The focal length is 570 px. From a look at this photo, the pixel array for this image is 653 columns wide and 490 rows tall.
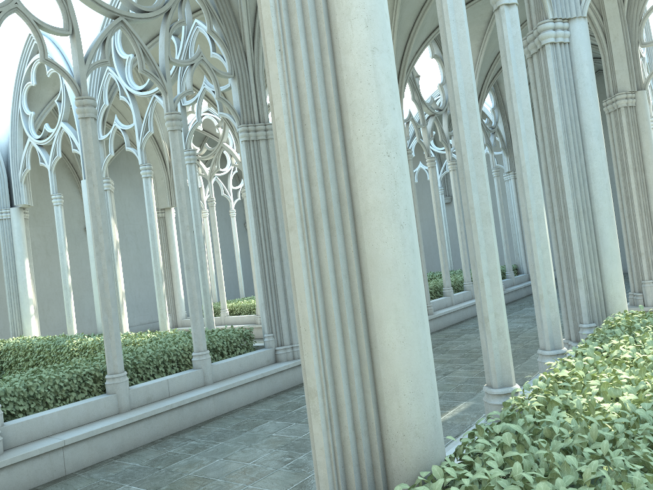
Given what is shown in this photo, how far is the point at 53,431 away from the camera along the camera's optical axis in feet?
19.3

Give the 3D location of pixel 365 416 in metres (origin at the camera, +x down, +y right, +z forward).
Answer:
(0.71, 0.16, 2.33)

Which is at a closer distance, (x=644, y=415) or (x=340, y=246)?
(x=340, y=246)

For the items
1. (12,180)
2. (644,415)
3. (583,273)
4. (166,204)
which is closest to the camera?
(644,415)

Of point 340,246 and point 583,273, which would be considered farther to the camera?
point 583,273

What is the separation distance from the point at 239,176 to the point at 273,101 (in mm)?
24452

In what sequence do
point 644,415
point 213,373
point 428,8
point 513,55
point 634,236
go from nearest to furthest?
point 644,415
point 513,55
point 213,373
point 634,236
point 428,8

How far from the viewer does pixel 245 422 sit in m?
6.81

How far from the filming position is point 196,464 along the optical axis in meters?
5.49

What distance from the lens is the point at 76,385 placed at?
652cm

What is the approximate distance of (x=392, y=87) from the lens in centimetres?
238

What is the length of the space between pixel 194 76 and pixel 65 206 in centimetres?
784

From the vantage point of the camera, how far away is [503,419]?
2838 mm

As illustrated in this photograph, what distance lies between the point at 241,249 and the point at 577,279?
69.5ft

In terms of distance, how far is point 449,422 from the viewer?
5.80 meters

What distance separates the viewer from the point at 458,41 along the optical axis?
3.89 m

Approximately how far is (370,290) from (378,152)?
22.5 inches

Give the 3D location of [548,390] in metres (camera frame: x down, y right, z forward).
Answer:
(0.83, 1.27, 3.23)

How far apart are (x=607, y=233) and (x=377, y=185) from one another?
4622 mm

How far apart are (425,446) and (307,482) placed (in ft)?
8.90

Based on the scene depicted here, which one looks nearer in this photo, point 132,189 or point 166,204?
point 166,204

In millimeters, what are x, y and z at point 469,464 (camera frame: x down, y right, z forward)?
(929, 607, 2399)

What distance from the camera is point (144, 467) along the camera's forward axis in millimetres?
5563
